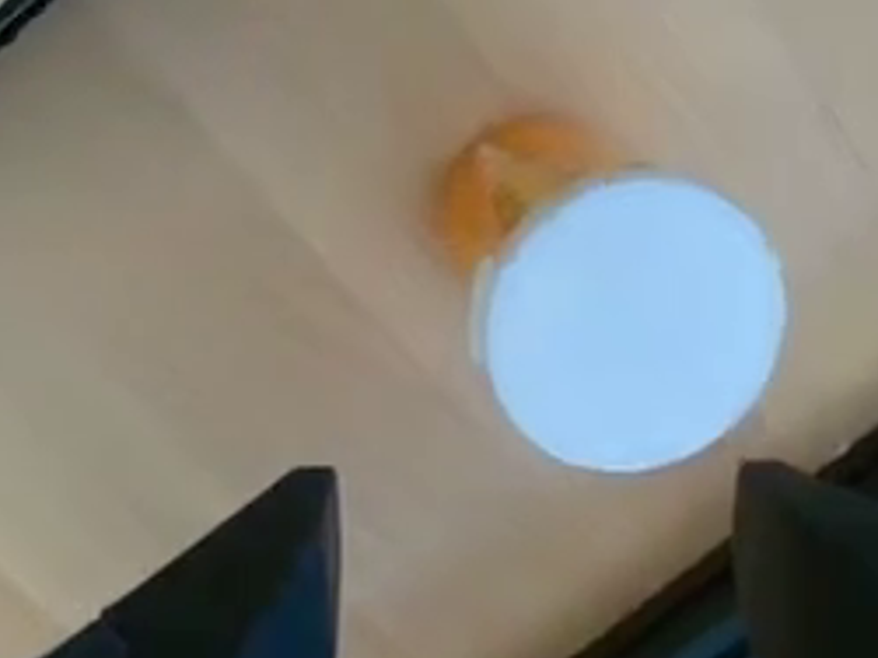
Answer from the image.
In the real world, how wide is the stray orange bottle? No need to be exact. Tell me briefly.
Close to 41 millimetres.
what is distance of the stray orange bottle to the camera
No need to be exact. Tell me briefly.
Depth: 156 millimetres.
